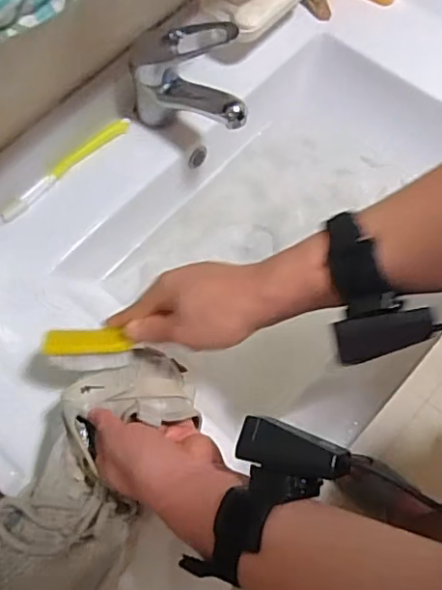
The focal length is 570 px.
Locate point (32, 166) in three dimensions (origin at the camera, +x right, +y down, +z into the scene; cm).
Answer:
(-21.3, -14.4, 64.2)

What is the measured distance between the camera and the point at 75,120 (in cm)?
65.8

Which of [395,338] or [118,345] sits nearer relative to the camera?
[395,338]

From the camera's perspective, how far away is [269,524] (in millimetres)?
342

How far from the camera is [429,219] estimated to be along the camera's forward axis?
0.367 m

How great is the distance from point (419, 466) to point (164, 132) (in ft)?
3.442

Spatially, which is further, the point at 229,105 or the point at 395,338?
the point at 229,105

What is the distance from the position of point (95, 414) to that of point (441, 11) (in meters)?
0.655

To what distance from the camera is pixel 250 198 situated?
2.542ft

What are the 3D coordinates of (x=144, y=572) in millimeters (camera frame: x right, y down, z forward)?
(-69, 249, 499)

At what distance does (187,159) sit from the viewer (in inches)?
27.38

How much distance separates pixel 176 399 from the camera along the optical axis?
0.495 m

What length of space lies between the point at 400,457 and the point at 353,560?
3.870 ft

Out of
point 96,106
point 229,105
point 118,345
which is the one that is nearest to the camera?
point 118,345

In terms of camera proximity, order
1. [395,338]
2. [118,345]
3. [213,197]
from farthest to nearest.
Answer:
1. [213,197]
2. [118,345]
3. [395,338]

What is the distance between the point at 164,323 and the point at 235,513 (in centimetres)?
16.9

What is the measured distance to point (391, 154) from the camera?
77.3 centimetres

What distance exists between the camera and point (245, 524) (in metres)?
0.353

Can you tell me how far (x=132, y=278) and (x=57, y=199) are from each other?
0.422 ft

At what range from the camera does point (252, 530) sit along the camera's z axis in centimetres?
34.8

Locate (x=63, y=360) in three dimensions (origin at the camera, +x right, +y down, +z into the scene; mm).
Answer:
(-139, 58, 495)

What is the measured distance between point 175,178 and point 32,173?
16.8 centimetres

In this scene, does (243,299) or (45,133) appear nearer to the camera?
(243,299)
